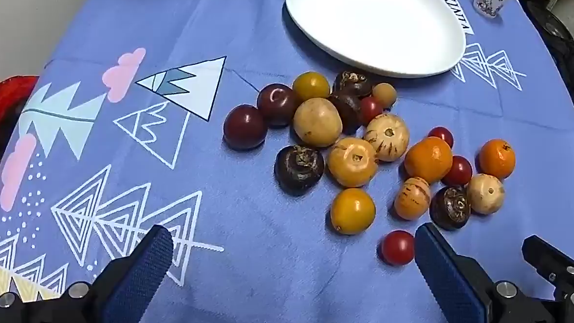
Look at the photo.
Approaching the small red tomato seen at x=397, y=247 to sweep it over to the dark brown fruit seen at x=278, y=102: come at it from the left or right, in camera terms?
Right
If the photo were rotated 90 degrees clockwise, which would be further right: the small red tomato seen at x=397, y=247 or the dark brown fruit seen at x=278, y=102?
The dark brown fruit
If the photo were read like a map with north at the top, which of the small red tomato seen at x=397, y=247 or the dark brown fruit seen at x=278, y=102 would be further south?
The small red tomato
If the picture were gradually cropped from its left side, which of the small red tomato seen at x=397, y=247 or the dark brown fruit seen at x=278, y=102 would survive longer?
The small red tomato
